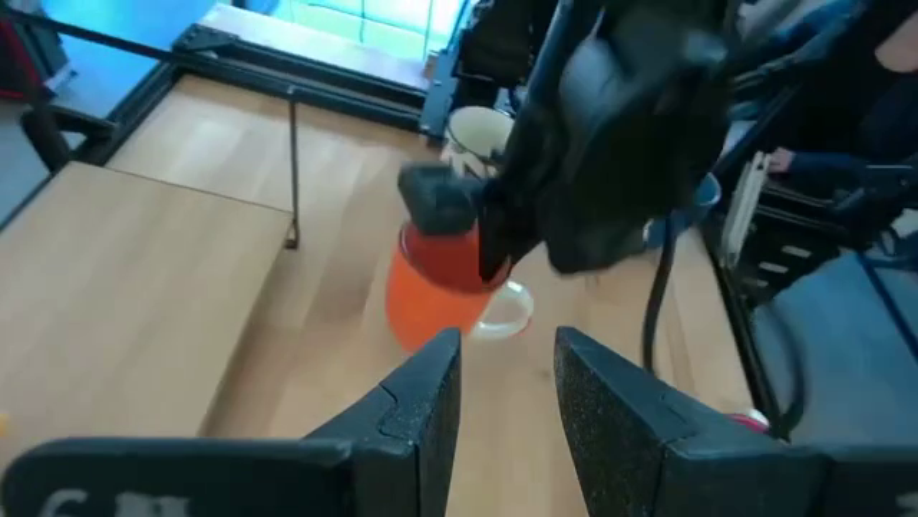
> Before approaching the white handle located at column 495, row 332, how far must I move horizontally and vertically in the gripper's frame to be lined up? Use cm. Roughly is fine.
right by 2 centimeters; down by 16 centimeters
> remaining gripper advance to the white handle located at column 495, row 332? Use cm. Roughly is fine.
approx. 30 centimeters
